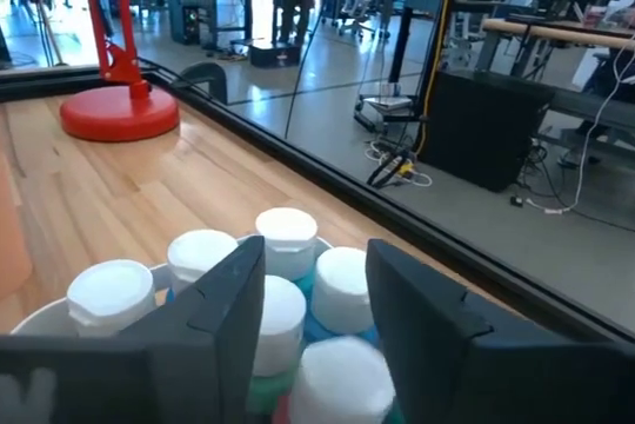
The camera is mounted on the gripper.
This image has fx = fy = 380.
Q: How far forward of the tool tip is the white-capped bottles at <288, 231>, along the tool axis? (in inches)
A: Looks like 1.9 in.
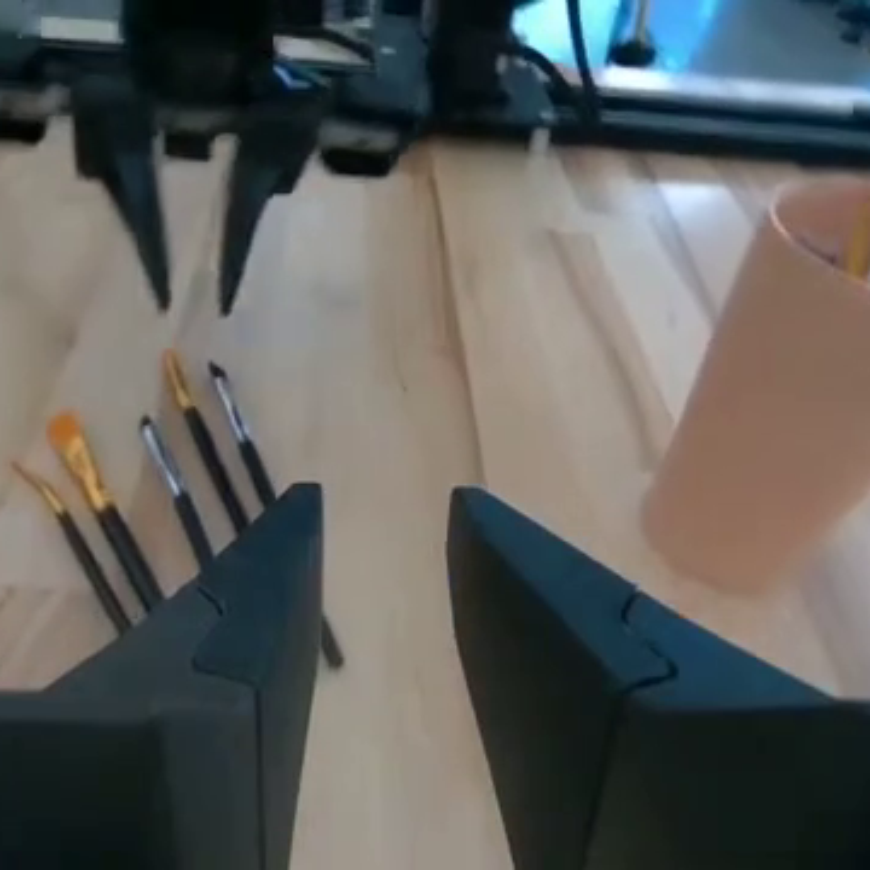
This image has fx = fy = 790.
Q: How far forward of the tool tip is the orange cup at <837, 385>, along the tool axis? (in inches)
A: Looks like 4.5 in.
